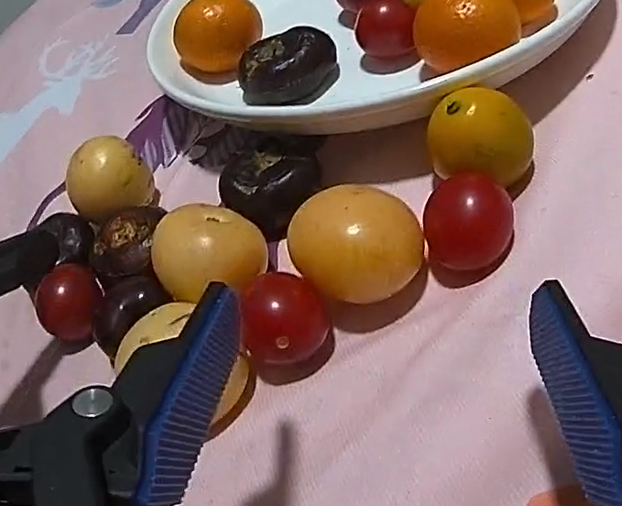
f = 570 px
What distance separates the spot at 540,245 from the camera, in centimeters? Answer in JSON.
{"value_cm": 17}
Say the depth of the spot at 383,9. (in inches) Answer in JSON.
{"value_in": 9}
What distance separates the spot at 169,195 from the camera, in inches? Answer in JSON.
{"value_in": 10}
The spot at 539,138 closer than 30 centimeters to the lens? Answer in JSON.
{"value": true}
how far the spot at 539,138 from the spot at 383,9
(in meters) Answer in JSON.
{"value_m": 0.09}
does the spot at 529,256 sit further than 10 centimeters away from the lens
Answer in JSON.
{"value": true}
